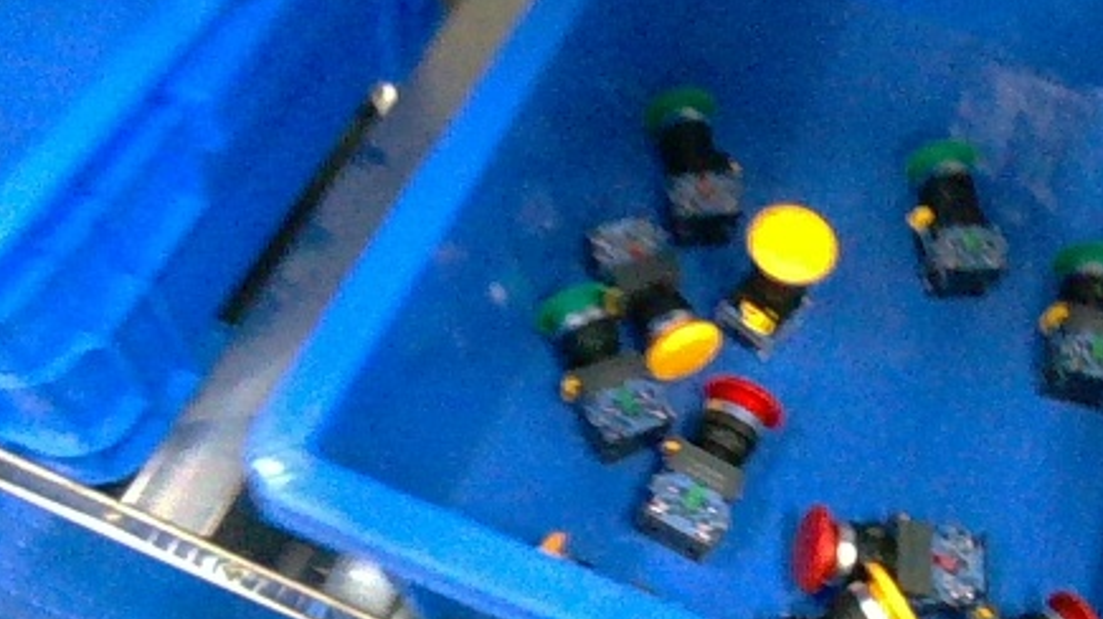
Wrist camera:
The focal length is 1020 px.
Q: Would you say the yellow cap at (x=789, y=239) is wider than 2.6 cm?
[A] Yes
[B] No
A: A
Q: Please compute the straight-line distance between the yellow cap at (x=789, y=239) and the red cap at (x=1071, y=607).
[A] 30.1 cm
[B] 75.0 cm
[C] 19.1 cm
[D] 47.6 cm
A: C
Q: Tell me how far into the scene the red cap at (x=1071, y=607) sits, measured from the camera.
[A] 41.3 cm
[B] 69.9 cm
A: A
